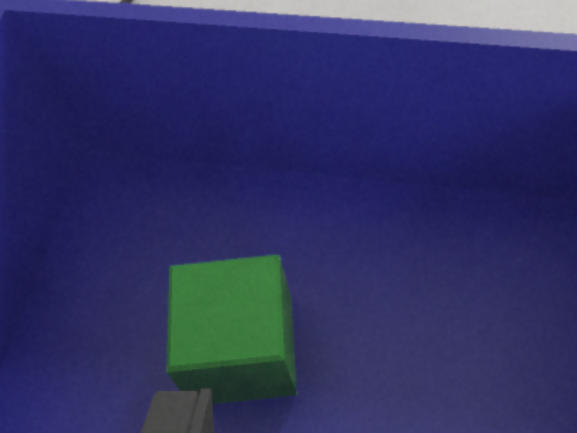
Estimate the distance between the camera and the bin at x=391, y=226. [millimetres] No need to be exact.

approx. 253 mm

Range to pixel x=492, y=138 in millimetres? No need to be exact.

approx. 231 mm

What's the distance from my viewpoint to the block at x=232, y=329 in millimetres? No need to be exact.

approx. 209 mm

